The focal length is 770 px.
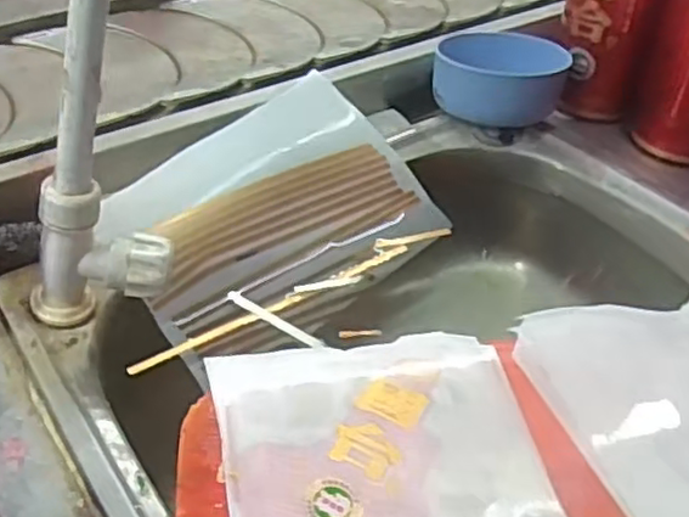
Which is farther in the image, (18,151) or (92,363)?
(18,151)

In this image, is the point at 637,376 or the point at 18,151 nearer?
the point at 637,376

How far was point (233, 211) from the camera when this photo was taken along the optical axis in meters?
0.576

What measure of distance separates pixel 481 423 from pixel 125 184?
0.282 meters

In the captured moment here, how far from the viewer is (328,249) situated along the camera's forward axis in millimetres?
608

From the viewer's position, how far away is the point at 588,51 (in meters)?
0.663

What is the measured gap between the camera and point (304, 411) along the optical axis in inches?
17.06

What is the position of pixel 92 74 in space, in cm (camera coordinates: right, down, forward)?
(-12.9, -9.4, 37.7)

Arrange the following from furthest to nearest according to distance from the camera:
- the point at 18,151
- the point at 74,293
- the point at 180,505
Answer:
1. the point at 18,151
2. the point at 74,293
3. the point at 180,505

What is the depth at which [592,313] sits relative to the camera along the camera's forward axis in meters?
0.528

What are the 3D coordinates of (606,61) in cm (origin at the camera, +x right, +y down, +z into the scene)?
(21.0, -16.2, 66.1)

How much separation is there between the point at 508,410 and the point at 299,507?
132mm

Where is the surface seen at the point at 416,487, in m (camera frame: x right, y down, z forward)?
(0.034, 0.114, 0.404)

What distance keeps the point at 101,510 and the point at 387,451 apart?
150mm

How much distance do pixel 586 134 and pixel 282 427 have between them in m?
0.399

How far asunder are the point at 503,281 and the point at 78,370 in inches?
14.25

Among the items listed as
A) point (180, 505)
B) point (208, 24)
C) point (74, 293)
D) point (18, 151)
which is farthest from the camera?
point (208, 24)

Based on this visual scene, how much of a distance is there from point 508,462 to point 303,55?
40.6 centimetres

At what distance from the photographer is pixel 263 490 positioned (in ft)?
1.289

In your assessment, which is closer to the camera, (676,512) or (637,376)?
(676,512)

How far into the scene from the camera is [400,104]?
2.294 ft

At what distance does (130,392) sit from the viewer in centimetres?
48.7

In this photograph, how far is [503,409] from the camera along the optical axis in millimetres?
450
